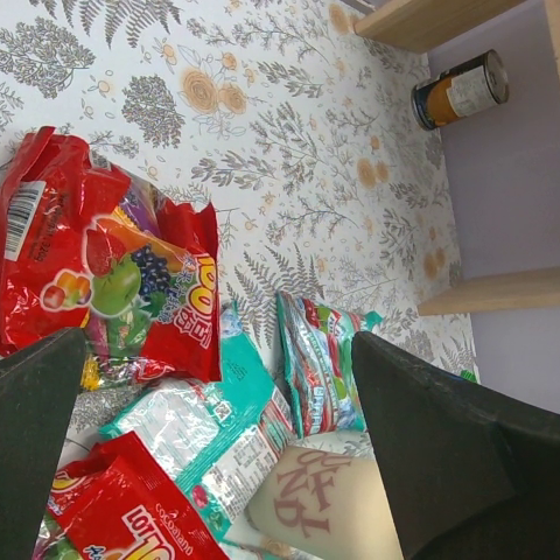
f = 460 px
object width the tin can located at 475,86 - 69 millimetres.
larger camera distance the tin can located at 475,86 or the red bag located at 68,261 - The tin can.
